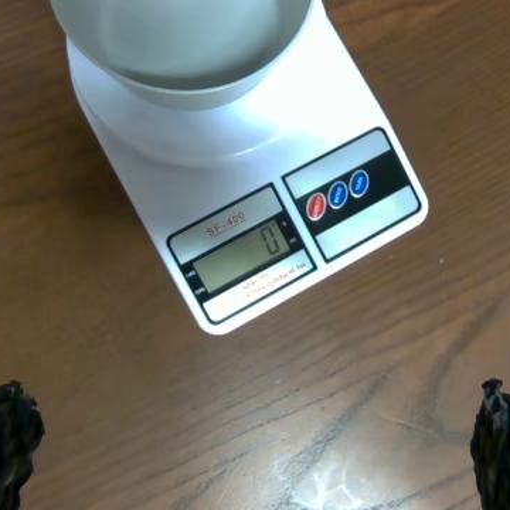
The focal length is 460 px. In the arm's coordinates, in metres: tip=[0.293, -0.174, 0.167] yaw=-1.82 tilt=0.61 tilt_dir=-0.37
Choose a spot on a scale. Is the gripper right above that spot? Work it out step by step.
Scale: at (271, 183)
Spot straight below the gripper: (232, 359)
Gap right in the picture ≈ 0.019 m
Gap up in the picture ≈ 0.098 m
Picture right, in the arm's axes = (cos(yaw), sin(yaw)) = (cos(-1.82), sin(-1.82)) = (-0.247, -0.969)
Picture up, in the arm's axes = (-sin(yaw), cos(yaw)) = (0.969, -0.247)
Move = gap right · picture right + gap up · picture up = 0.019 · (-0.247, -0.969) + 0.098 · (0.969, -0.247) = (0.090, -0.043) m
Target = tip + move = (0.293, -0.174) + (0.090, -0.043) = (0.383, -0.217) m
Length of the move = √(0.090² + (-0.043)²) = 0.100 m
Lined up (within 0.02 m)? 0.100 ≥ 0.02, so no
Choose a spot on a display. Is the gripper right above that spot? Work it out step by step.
Display: at (261, 247)
Spot straight below the gripper: (232, 359)
Gap right in the picture ≈ 0.015 m
Gap up in the picture ≈ 0.063 m
Picture right, in the arm's axes = (cos(yaw), sin(yaw)) = (cos(-1.82), sin(-1.82)) = (-0.247, -0.969)
Picture up, in the arm's axes = (-sin(yaw), cos(yaw)) = (0.969, -0.247)
Move = gap right · picture right + gap up · picture up = 0.015 · (-0.247, -0.969) + 0.063 · (0.969, -0.247) = (0.057, -0.030) m
Target = tip + move = (0.293, -0.174) + (0.057, -0.030) = (0.350, -0.204) m
Length of the move = √(0.057² + (-0.030)²) = 0.064 m
Lined up (within 0.02 m)? 0.064 ≥ 0.02, so no
